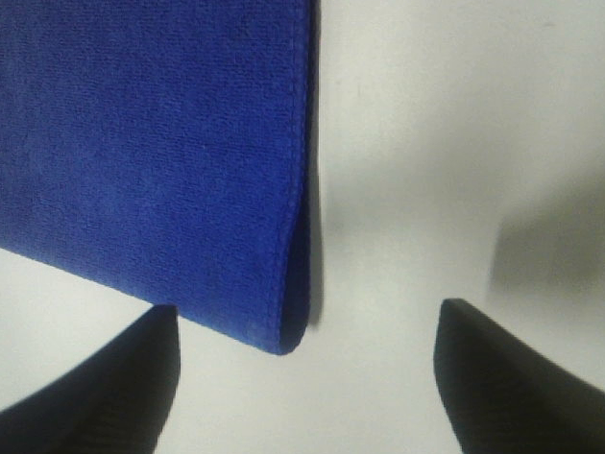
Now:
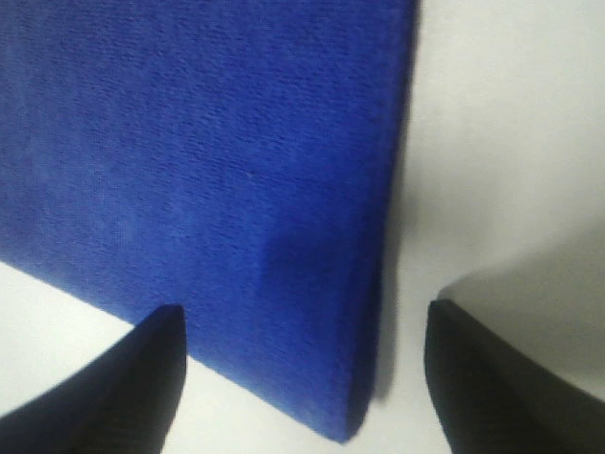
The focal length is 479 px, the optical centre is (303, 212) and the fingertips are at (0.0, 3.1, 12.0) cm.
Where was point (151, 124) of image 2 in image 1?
[126, 113]
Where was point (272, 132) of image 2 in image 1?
[219, 110]
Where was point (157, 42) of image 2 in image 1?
[129, 47]
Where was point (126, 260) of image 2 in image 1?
[108, 232]
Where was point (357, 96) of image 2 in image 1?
[278, 76]
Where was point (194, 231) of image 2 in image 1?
[163, 200]
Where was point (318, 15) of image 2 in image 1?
[247, 17]
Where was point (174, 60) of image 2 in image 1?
[142, 60]
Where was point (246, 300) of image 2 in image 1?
[203, 252]
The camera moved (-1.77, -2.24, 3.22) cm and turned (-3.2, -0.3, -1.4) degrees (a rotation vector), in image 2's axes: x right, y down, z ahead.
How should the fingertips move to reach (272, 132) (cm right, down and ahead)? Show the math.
Match in image 1: (219, 110)
Lens distortion: small
With the camera's turn undone = (219, 110) rotated by (3.2, 0.3, 1.4) degrees = (223, 80)
Disparity in y = 80 − 132 = -52 px
Pixels from centre = 80 − 212 = -132 px
Depth = (focal length × move down − pixels from centre × move ahead) ÷ disparity = (479 × (-2.24) − (-132) × 3.22) ÷ (-52) = (-1072.96 − (-425.04)) ÷ (-52) = -647.92 ÷ (-52) = 12.5 cm
Right of the camera = (x − centre x) × depth ÷ focal length = (272 − 303) × 12.5 ÷ 479 = -0.8 cm
Down from the camera = (y − centre y) × depth ÷ focal length = (132 − 212) × 12.5 ÷ 479 = -2.1 cm
Offset = (right, down, depth) − fingertips = (-0.8, -2.1, 12.5) − (0.0, 3.1, 12.0) = (-0.8, -5.2, 0.5) cm
Between the fingers? no
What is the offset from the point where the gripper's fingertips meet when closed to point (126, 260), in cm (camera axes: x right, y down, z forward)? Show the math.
Match in image 1: (108, 232)
Lens distortion: small
With the camera's turn undone = (108, 232) rotated by (3.2, 0.3, 1.4) degrees = (111, 200)
Disparity in y = 200 − 260 = -60 px
Pixels from centre = 200 − 212 = -12 px
Depth = (focal length × move down − pixels from centre × move ahead) ÷ disparity = (479 × (-2.24) − (-12) × 3.22) ÷ (-60) = (-1072.96 − (-38.64)) ÷ (-60) = -1034.32 ÷ (-60) = 17.2 cm
Right of the camera = (x − centre x) × depth ÷ focal length = (126 − 303) × 17.2 ÷ 479 = -6.4 cm
Down from the camera = (y − centre y) × depth ÷ focal length = (260 − 212) × 17.2 ÷ 479 = 1.7 cm
Offset = (right, down, depth) − fingertips = (-6.4, 1.7, 17.2) − (0.0, 3.1, 12.0) = (-6.4, -1.4, 5.2) cm
Between the fingers? no
